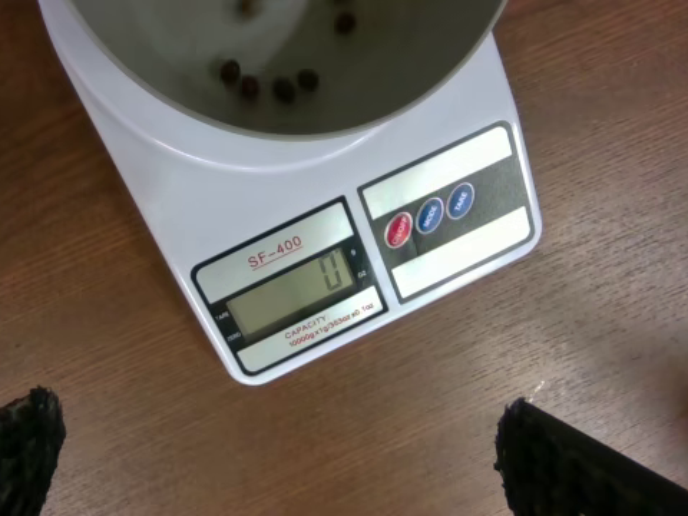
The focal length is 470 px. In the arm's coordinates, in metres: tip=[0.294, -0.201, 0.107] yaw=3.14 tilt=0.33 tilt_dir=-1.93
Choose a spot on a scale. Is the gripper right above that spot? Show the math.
Scale: at (303, 273)
Spot straight below the gripper: (258, 306)
Offset right in the image: about 0.018 m
Offset up in the image: about 0.014 m
Image right, in the arm's axes = (cos(yaw), sin(yaw)) = (cos(3.14), sin(3.14)) = (-1.000, 0.002)
Image up, in the arm's axes = (-sin(yaw), cos(yaw)) = (-0.002, -1.000)
Move = offset right * image right + offset up * image up = 0.018 * (-1.000, 0.002) + 0.014 * (-0.002, -1.000) = (-0.018, -0.014) m
New position = tip + move = (0.294, -0.201) + (-0.018, -0.014) = (0.276, -0.215) m
Distance to move = sqrt((-0.018)^2 + (-0.014)^2) = 0.023 m
Lined up (within 0.02 m)? 0.023 >= 0.02, so no
